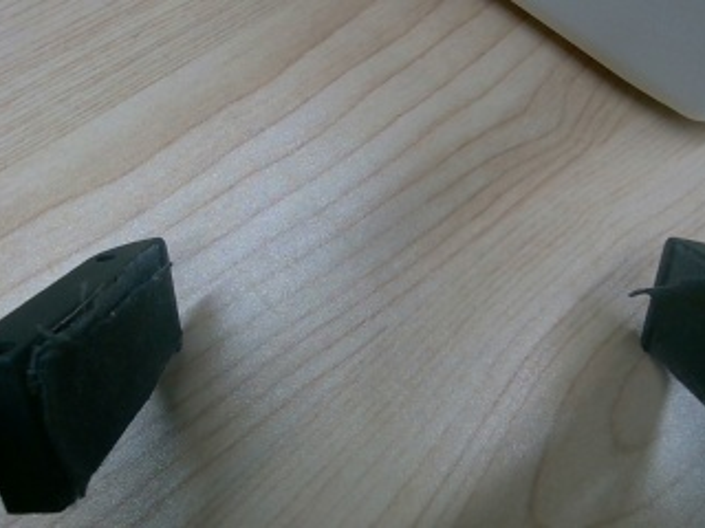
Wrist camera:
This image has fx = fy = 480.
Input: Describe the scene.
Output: Two dark gripper fingers, one at the left edge and one at the right, are held open over a pale surface with wavy wood grain. Nothing is between them. Part of a smooth, light grey object with a rounded corner shows at the top right.
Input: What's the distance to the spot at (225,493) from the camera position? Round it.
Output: 9 centimetres.
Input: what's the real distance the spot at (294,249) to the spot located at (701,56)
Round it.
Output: 10 centimetres.
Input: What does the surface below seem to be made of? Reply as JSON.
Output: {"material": "wood or wood-look laminate"}
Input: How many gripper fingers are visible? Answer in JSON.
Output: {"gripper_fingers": 2}
